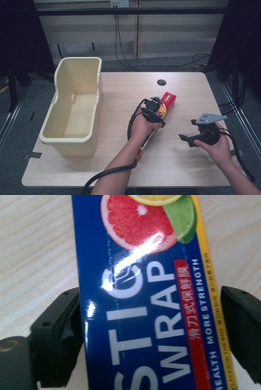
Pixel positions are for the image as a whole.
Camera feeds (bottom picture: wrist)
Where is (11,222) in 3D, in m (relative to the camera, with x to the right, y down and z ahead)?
(-0.072, -0.042, 0.124)

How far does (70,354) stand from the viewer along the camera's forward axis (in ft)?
0.243

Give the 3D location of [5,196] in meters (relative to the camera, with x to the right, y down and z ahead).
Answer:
(-0.077, -0.059, 0.127)

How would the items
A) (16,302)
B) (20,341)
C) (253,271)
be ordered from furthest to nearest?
(253,271)
(16,302)
(20,341)

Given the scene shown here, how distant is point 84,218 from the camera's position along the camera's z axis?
0.077m

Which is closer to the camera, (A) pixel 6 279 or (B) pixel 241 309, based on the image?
(B) pixel 241 309

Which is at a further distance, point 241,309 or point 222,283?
point 222,283

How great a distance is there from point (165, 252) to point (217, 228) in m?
0.086

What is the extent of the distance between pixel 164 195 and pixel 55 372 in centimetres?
7.6

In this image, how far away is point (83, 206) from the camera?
0.078 m

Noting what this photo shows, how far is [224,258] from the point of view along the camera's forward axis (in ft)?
0.460

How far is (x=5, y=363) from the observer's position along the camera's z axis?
0.055 meters

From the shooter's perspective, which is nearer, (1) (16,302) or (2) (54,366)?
(2) (54,366)

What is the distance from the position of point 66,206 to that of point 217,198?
0.105 metres

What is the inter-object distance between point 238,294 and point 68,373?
7.2 centimetres

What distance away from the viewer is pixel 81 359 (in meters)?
0.117

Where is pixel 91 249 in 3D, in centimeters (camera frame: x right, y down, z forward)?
(-1.4, -1.6, 7.5)

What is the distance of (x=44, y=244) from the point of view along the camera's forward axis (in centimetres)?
12.5

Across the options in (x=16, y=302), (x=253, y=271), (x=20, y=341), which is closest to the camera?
(x=20, y=341)

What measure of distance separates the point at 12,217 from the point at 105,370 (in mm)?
110

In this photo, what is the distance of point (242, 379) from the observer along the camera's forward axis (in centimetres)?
12.6

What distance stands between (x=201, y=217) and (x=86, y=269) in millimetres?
50

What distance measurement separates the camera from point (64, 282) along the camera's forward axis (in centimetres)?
12.3
